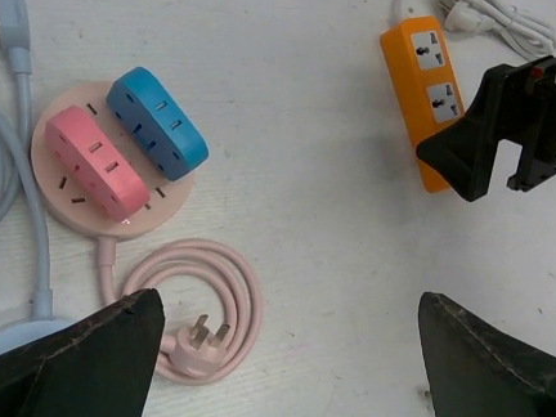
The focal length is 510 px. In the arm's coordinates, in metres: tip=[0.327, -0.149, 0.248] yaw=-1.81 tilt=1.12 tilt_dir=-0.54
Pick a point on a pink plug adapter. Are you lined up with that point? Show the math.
Pink plug adapter: pixel (83, 148)
Spot straight below the gripper: (126, 313)
Error right in the image ≈ -0.044 m
Error up in the image ≈ 0.082 m
Image right, in the arm's axes = (cos(yaw), sin(yaw)) = (cos(-1.81), sin(-1.81)) = (-0.237, -0.972)
Image up, in the arm's axes = (-sin(yaw), cos(yaw)) = (0.972, -0.237)
Move = error right · image right + error up · image up = -0.044 · (-0.237, -0.972) + 0.082 · (0.972, -0.237) = (0.090, 0.023) m
Goal = tip + move = (0.327, -0.149) + (0.090, 0.023) = (0.417, -0.126) m
Distance to move = √(0.090² + 0.023²) = 0.093 m
Lined up (within 0.02 m)? 0.093 ≥ 0.02, so no
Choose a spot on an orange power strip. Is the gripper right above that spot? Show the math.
Orange power strip: pixel (417, 61)
Spot straight below the gripper: (126, 313)
Error right in the image ≈ 0.232 m
Error up in the image ≈ 0.230 m
Image right, in the arm's axes = (cos(yaw), sin(yaw)) = (cos(-1.81), sin(-1.81)) = (-0.237, -0.972)
Image up, in the arm's axes = (-sin(yaw), cos(yaw)) = (0.972, -0.237)
Move = error right · image right + error up · image up = 0.232 · (-0.237, -0.972) + 0.230 · (0.972, -0.237) = (0.169, -0.280) m
Goal = tip + move = (0.327, -0.149) + (0.169, -0.280) = (0.496, -0.429) m
Distance to move = √(0.169² + (-0.280)²) = 0.327 m
Lined up (within 0.02 m)? 0.327 ≥ 0.02, so no
